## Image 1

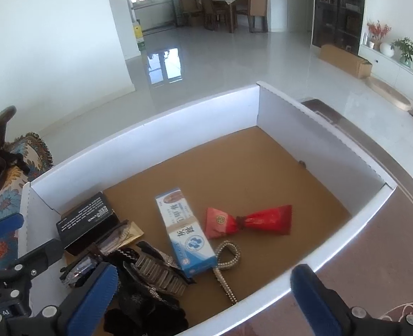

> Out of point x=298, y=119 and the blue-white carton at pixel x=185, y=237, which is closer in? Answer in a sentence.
Comparing how far point x=298, y=119 and the blue-white carton at pixel x=185, y=237 are from the camera, the nearer is the blue-white carton at pixel x=185, y=237.
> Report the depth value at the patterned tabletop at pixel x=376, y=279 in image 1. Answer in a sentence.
From the look of it, the patterned tabletop at pixel x=376, y=279 in image 1 is 22.1 cm from the camera.
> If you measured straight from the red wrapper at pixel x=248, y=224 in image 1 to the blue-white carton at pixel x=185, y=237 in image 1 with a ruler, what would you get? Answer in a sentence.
Measured point to point, the red wrapper at pixel x=248, y=224 in image 1 and the blue-white carton at pixel x=185, y=237 in image 1 are 9.4 cm apart.
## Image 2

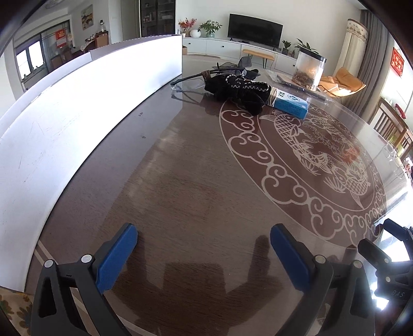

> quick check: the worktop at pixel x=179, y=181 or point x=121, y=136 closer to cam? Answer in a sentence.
Checking the worktop at pixel x=179, y=181 against point x=121, y=136, the one with less depth is the worktop at pixel x=179, y=181.
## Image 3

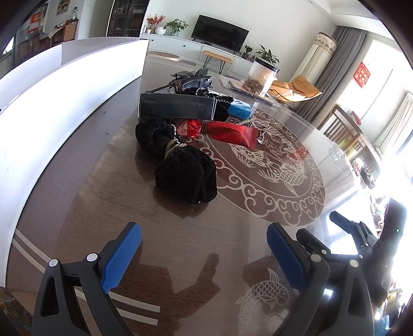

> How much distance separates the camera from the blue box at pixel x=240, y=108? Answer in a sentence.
The camera sees the blue box at pixel x=240, y=108 at a depth of 28.7 cm.
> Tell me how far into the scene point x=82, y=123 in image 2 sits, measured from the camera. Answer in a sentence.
The camera is separated from point x=82, y=123 in image 2 by 12.8 cm.
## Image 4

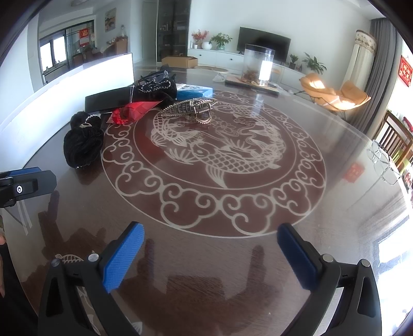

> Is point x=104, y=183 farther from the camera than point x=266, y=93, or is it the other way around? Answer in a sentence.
Between point x=104, y=183 and point x=266, y=93, the object deeper in the scene is point x=266, y=93.
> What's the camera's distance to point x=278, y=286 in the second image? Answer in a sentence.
Point x=278, y=286 in the second image has a depth from the camera of 9.2 cm.
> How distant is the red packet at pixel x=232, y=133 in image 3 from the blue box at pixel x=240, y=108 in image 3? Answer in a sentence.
The Euclidean distance from the blue box at pixel x=240, y=108 in image 3 to the red packet at pixel x=232, y=133 in image 3 measures 12.6 cm.
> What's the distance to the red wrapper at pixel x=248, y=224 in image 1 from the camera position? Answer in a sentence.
From where the picture was taken, the red wrapper at pixel x=248, y=224 in image 1 is about 30.4 cm away.
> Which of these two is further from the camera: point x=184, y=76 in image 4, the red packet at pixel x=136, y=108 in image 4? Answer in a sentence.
Of point x=184, y=76 in image 4 and the red packet at pixel x=136, y=108 in image 4, the one sitting further away is point x=184, y=76 in image 4.
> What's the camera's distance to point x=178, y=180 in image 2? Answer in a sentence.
Point x=178, y=180 in image 2 lies at roughly 14.3 cm from the camera.
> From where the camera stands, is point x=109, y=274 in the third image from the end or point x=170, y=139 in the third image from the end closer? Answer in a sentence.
Of point x=109, y=274 in the third image from the end and point x=170, y=139 in the third image from the end, the lower depth value goes to point x=109, y=274 in the third image from the end.
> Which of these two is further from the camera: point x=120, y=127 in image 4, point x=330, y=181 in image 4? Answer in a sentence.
In terms of distance to the camera, between point x=120, y=127 in image 4 and point x=330, y=181 in image 4 the larger belongs to point x=120, y=127 in image 4.
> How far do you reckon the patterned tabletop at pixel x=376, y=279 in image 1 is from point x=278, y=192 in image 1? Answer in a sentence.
The distance from the patterned tabletop at pixel x=376, y=279 in image 1 to point x=278, y=192 in image 1 is 21.9 cm.
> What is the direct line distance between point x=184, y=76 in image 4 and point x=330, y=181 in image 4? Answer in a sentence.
The direct distance between point x=184, y=76 in image 4 and point x=330, y=181 in image 4 works out to 45.9 cm.
